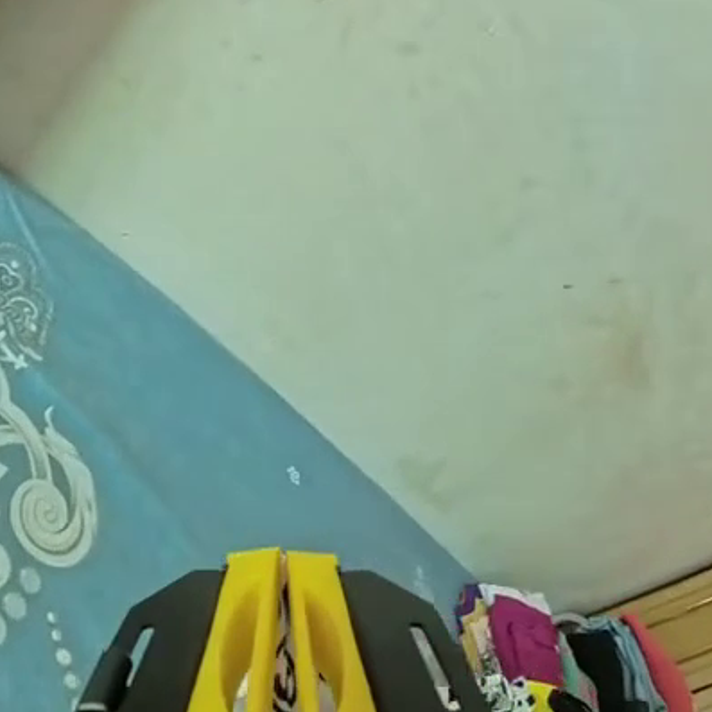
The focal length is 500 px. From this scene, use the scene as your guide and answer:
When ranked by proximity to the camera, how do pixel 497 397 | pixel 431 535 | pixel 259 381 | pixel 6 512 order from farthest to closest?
pixel 431 535 → pixel 497 397 → pixel 259 381 → pixel 6 512

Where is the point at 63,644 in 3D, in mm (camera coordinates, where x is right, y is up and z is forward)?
(-231, -209, 303)

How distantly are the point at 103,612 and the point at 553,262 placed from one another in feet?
2.874

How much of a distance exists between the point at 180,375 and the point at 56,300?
0.656 ft

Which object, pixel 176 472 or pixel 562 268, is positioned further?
pixel 562 268

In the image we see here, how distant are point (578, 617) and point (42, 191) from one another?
7.464ft

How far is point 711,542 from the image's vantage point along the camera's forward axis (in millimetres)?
1797

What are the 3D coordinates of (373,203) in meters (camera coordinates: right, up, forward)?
(0.030, 0.233, 0.787)

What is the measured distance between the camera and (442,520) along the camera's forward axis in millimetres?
1342

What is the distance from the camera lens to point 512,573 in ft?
5.318

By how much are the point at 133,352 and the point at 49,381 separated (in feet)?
0.526

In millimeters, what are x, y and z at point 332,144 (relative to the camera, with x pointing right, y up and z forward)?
(-24, 304, 724)

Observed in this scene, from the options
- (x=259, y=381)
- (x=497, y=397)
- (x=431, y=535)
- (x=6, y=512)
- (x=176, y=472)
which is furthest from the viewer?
(x=431, y=535)

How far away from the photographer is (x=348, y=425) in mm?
1060

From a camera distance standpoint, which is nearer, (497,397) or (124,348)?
(124,348)

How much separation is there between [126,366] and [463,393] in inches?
27.02

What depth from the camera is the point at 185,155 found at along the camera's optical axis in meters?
0.685

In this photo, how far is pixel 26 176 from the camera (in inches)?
24.81

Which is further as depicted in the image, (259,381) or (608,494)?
(608,494)

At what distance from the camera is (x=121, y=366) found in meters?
0.583

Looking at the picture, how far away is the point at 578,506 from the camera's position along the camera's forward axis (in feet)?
4.631

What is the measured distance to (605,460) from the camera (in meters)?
1.286

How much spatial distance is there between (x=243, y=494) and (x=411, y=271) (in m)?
0.461
